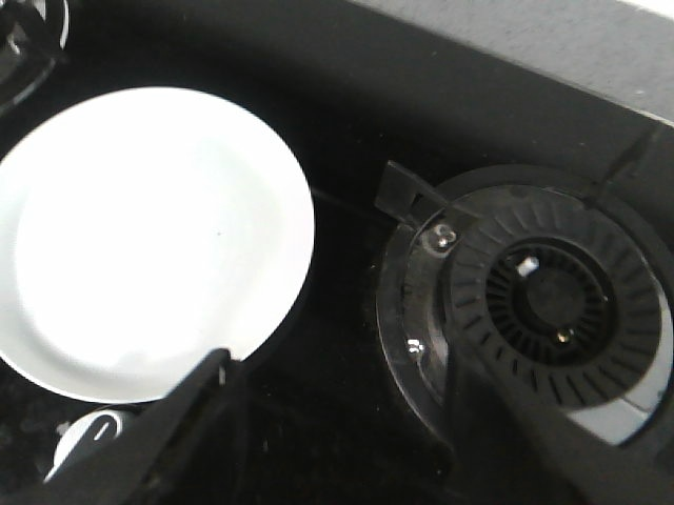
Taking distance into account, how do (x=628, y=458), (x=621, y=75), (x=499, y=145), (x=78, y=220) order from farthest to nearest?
(x=621, y=75)
(x=499, y=145)
(x=78, y=220)
(x=628, y=458)

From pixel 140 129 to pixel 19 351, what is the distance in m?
0.14

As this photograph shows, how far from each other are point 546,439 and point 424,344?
0.687 ft

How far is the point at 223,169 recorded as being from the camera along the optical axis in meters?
0.31

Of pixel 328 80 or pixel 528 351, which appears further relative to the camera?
pixel 328 80

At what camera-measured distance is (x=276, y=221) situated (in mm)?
299

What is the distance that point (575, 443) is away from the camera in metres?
0.07

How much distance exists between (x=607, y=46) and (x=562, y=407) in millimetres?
278

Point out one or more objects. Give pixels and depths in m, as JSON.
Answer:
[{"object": "silver control knob", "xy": [91, 437], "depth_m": 0.226}]

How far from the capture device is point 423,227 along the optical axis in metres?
0.30

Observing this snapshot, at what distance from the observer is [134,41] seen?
361 millimetres

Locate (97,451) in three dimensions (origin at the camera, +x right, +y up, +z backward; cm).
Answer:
(-3.3, -3.0, -7.4)

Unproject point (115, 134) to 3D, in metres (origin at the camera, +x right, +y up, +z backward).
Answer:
(-0.132, 0.064, -0.316)

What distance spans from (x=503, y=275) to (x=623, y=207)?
0.319 ft

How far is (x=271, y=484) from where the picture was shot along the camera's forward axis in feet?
0.85

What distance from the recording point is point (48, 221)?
30.0 centimetres

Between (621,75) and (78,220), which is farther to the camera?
(621,75)

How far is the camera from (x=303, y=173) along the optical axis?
328 millimetres
